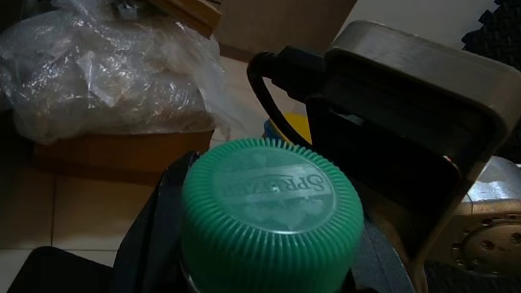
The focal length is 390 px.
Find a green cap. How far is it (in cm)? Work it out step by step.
Pixel: (272, 226)
Edges: (182, 230), (360, 234)
Size in the image = √((360 - 182)² + (234 - 230)²) = 178 px
Real size ≈ 3.0 cm
Depth = focal length · real size / size in the image = 390 · 3.0 / 178 = 6.6 cm
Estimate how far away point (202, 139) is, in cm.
110.2
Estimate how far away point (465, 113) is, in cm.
10.0
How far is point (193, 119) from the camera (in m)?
1.036
